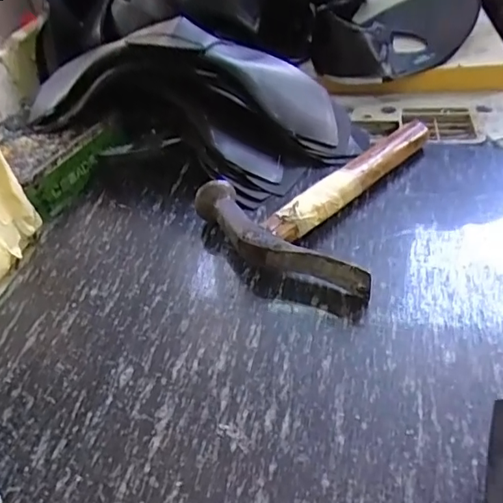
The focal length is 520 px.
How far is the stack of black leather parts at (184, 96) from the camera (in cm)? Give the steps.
Edge pixels: (73, 59), (344, 162)
Actual size ≈ 26.5 cm
Size in pixels = sqrt((344 - 73)^2 + (162 - 59)^2) = 290 px
Distance = focal length * actual size / size in pixels = 520 * 26.5 / 290 = 47.5 cm
